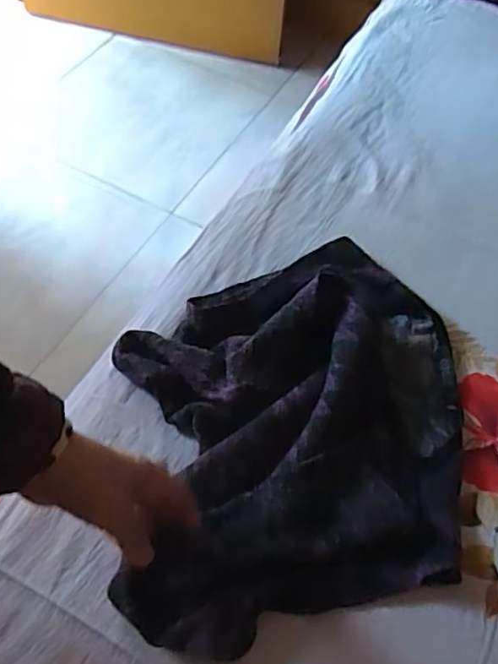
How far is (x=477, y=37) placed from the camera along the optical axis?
2.838 feet

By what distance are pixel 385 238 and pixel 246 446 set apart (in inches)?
11.88

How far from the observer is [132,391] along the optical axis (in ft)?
1.824

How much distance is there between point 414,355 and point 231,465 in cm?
20.4

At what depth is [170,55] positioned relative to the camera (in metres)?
1.647

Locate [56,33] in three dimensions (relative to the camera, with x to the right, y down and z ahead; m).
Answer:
(-0.527, -0.817, 1.690)

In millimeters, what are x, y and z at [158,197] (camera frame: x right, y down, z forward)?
(-204, -301, 1360)

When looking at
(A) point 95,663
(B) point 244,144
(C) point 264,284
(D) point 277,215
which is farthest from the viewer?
(B) point 244,144

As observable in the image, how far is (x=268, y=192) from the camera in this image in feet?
2.275

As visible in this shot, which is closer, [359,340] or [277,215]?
[359,340]

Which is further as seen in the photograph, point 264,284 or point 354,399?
point 264,284

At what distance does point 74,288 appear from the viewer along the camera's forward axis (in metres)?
1.232

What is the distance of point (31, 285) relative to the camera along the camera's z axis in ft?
4.023

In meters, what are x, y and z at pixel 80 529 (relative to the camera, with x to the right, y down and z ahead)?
(-0.139, 0.163, 0.485)

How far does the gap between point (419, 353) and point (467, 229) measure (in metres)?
0.185

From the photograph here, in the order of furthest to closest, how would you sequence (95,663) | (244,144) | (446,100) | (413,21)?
1. (244,144)
2. (413,21)
3. (446,100)
4. (95,663)

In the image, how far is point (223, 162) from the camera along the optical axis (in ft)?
4.600

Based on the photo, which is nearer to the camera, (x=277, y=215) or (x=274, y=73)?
(x=277, y=215)

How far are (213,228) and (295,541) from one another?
36.4 centimetres

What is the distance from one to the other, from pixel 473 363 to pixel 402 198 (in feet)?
0.738

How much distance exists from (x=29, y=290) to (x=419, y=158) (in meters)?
0.827

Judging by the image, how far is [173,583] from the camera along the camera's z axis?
1.446ft

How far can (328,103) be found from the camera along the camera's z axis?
30.87 inches
